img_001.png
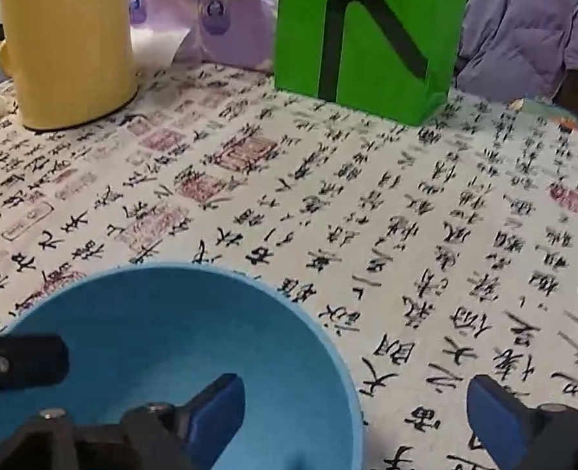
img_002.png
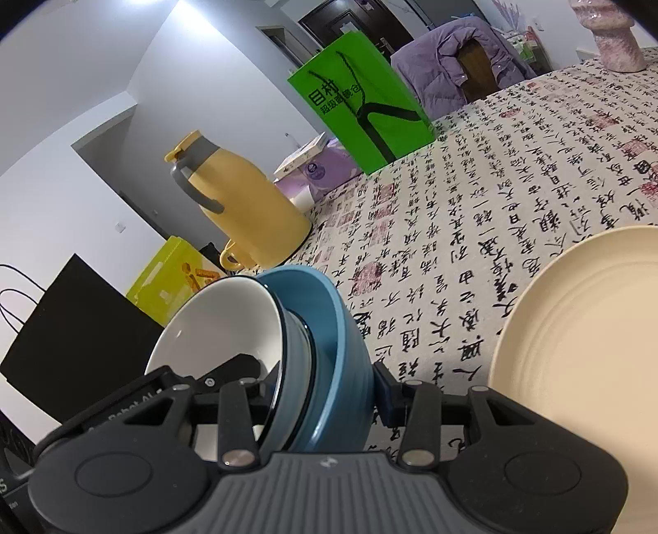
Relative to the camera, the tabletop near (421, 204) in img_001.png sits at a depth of 0.366 m.
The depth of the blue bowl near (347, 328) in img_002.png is 0.116 m.
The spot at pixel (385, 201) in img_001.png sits 0.368 m from the camera.
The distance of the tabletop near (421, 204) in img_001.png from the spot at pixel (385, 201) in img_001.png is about 0.028 m.
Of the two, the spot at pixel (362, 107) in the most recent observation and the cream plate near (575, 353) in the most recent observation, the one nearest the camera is the cream plate near (575, 353) in the most recent observation.
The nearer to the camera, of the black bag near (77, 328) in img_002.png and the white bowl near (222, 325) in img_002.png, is the white bowl.
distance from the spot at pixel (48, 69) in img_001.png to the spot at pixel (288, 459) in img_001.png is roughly 0.439 m
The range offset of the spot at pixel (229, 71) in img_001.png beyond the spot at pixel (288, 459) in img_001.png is 0.399 m.
